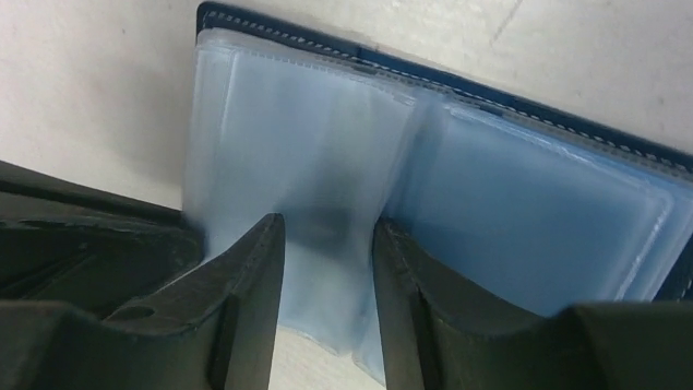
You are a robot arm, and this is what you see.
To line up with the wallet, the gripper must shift right.
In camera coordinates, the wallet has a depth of 12.1cm.
